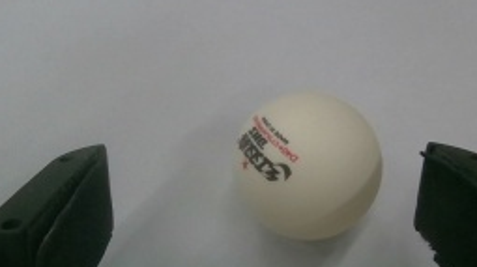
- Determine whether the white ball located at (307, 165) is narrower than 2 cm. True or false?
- False.
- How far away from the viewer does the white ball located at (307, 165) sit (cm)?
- 9.4 cm.
